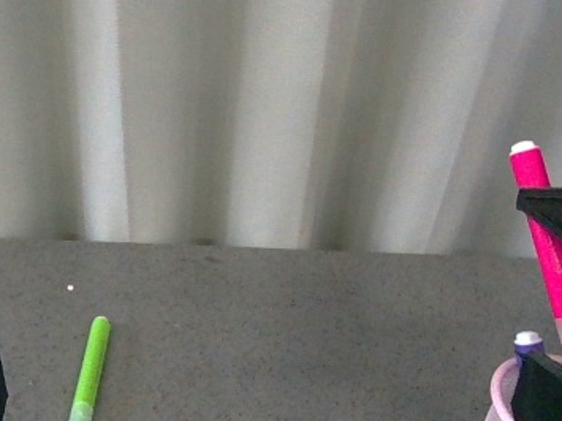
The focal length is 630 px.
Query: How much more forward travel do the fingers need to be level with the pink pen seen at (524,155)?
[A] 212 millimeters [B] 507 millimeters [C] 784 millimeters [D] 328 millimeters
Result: [A] 212 millimeters
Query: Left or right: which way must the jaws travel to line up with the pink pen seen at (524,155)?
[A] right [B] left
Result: [A] right
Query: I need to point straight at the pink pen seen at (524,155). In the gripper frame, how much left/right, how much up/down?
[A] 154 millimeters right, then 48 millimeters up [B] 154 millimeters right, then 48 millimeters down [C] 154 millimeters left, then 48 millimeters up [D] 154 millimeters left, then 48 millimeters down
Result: [B] 154 millimeters right, then 48 millimeters down
